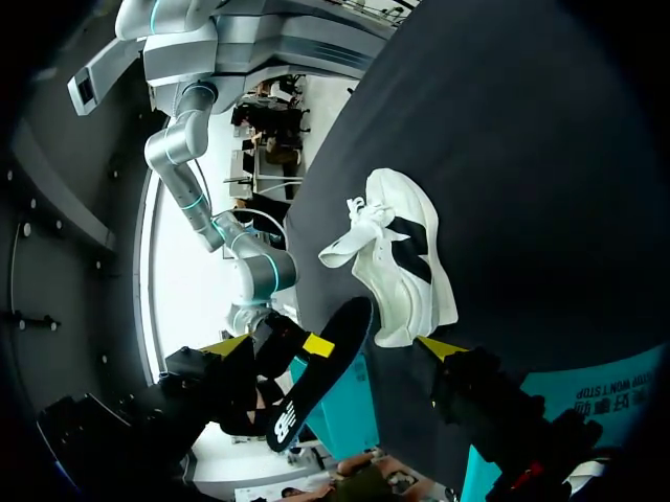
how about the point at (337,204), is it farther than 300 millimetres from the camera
yep
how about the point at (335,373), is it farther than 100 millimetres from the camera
yep
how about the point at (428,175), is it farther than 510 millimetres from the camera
nope
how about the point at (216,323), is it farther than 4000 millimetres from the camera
nope
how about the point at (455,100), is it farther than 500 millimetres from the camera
nope
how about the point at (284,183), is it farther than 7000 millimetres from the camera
nope
